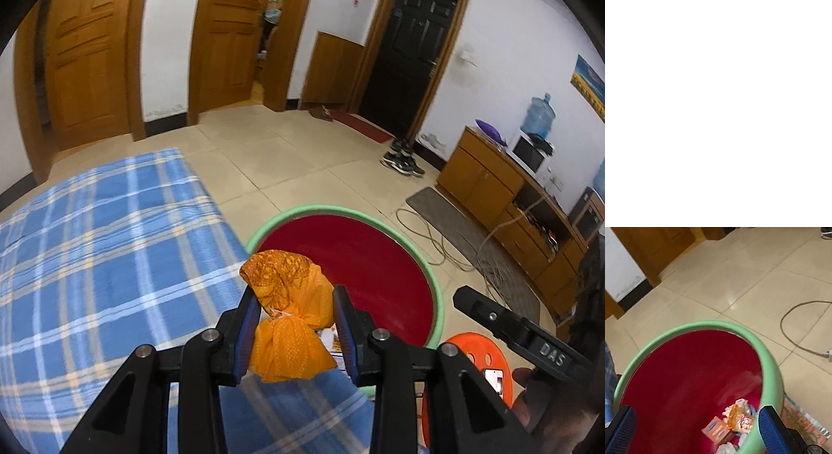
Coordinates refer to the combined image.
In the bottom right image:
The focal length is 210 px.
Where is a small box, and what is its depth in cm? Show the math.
Location: (721, 431)
Edges: (710, 439), (726, 424)
Apparent span = sqrt((726 - 710)^2 + (439 - 424)^2) = 22 px
Actual span ≈ 4.4 cm
Distance from the camera = focal length * actual span / apparent span = 210 * 4.4 / 22 = 42.0 cm
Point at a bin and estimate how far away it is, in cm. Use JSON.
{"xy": [768, 365], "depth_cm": 18.9}
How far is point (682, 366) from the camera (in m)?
0.35
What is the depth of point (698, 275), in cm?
164.3
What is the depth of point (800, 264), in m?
1.14
